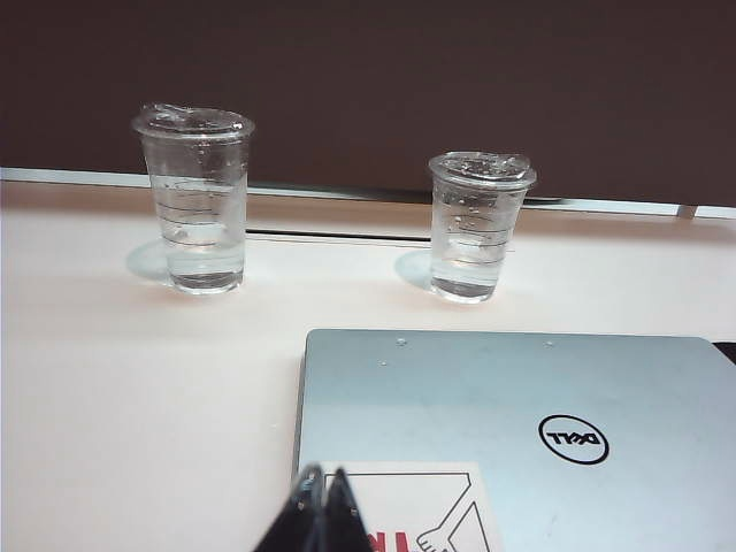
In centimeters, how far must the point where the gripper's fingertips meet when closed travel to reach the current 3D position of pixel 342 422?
22.3

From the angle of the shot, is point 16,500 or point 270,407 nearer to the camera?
point 16,500

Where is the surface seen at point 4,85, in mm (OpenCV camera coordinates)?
(-451, -231, 628)

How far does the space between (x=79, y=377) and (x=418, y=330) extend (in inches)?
9.55

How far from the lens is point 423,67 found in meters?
0.646

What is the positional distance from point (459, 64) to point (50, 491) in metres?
0.595

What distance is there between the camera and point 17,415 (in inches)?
12.79

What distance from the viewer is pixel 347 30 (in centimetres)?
62.2

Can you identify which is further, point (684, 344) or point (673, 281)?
point (673, 281)

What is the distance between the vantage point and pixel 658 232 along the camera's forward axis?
28.03 inches

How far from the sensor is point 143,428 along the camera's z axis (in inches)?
12.75

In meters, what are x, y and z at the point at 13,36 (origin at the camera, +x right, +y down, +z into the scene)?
(-0.423, -0.280, 0.602)

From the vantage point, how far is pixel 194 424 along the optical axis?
32.9 centimetres

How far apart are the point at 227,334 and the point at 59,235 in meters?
0.276

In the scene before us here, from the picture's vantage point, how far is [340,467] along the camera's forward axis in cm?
28.2

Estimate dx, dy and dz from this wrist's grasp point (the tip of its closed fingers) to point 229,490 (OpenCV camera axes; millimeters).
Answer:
(-72, 79, 193)

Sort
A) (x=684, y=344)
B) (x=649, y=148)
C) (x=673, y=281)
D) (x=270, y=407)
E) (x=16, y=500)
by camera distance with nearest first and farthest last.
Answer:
1. (x=16, y=500)
2. (x=270, y=407)
3. (x=684, y=344)
4. (x=673, y=281)
5. (x=649, y=148)

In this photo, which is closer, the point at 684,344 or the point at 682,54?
the point at 684,344

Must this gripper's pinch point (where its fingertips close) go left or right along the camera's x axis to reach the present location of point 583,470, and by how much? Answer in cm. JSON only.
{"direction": "right", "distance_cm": 12.4}

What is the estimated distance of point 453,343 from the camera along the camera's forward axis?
0.396m

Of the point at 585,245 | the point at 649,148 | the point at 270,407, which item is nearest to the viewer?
the point at 270,407

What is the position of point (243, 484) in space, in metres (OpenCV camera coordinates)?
(-0.075, 0.115, 0.292)

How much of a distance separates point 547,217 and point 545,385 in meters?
0.424

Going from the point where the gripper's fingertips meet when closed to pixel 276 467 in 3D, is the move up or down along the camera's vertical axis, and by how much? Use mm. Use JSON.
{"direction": "down", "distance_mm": 72}

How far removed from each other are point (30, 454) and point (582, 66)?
68.5cm

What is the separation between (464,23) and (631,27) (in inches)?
8.15

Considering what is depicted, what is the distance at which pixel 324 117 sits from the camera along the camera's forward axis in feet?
2.197
